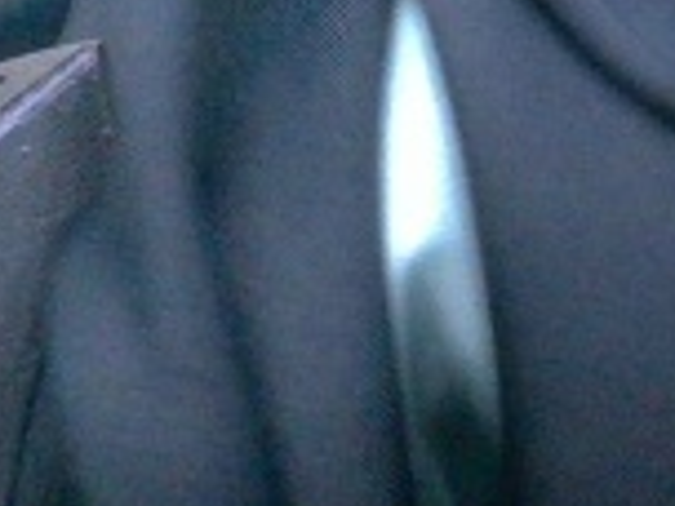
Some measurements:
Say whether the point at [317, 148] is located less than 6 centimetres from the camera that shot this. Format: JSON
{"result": false}

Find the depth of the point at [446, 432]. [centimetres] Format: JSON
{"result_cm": 9.8}

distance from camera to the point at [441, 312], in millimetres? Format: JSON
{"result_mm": 98}

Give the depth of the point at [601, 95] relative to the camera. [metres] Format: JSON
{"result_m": 0.096}

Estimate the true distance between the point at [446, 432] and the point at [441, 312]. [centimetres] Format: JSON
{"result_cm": 1.2}

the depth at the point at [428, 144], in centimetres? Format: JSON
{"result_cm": 10.0}

